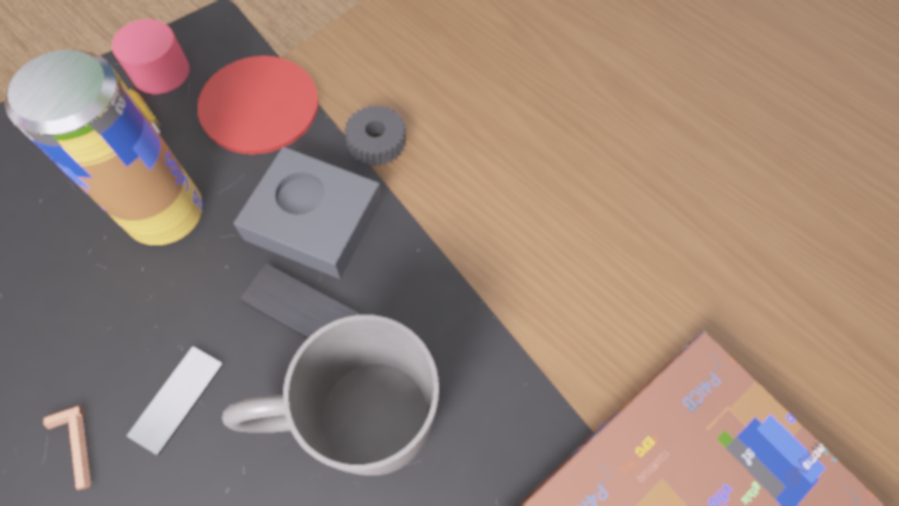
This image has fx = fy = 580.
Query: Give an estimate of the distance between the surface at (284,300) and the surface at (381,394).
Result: approximately 8.9 centimetres
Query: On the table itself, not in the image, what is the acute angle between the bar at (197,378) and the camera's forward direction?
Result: approximately 24 deg
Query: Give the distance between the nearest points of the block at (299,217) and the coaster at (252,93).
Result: approximately 1.8 centimetres
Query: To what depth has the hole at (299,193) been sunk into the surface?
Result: approximately 0.7 centimetres
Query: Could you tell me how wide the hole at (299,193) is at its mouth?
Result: approximately 3.3 centimetres
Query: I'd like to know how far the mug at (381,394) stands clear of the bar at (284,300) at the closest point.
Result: approximately 1.3 centimetres
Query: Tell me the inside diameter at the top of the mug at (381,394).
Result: approximately 7.0 centimetres
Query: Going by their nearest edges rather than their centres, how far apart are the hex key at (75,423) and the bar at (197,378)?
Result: approximately 2.3 centimetres
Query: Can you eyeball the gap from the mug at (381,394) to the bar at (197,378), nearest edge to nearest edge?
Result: approximately 5.0 centimetres
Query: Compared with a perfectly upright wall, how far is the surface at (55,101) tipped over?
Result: approximately 90 deg
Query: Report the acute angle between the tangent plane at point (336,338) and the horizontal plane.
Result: approximately 88 deg
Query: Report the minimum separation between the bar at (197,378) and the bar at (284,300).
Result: approximately 3.9 centimetres
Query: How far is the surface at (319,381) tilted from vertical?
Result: approximately 3 deg
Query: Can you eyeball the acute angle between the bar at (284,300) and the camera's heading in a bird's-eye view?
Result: approximately 66 deg
